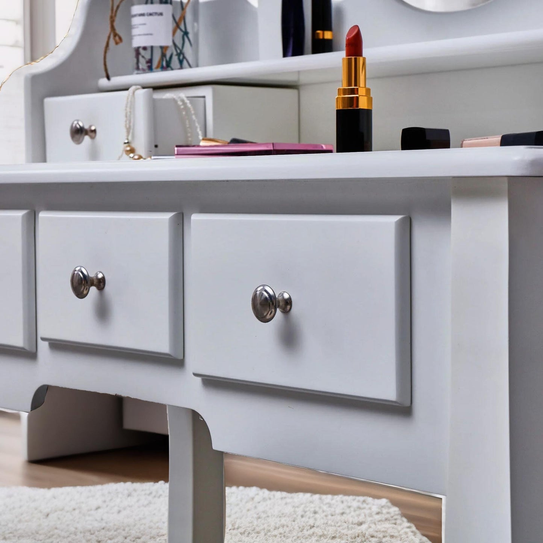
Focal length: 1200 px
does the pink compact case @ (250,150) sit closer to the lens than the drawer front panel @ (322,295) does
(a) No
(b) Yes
a
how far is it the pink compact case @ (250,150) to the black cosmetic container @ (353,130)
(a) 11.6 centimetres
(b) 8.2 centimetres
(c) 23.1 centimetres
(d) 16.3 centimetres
b
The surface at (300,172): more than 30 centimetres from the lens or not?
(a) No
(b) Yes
b
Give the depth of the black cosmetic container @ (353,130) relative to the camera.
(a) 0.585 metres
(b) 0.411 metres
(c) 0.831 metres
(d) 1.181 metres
c
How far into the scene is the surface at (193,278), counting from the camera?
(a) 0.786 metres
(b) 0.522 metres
a
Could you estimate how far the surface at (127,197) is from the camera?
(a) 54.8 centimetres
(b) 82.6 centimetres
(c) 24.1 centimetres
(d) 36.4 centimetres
b
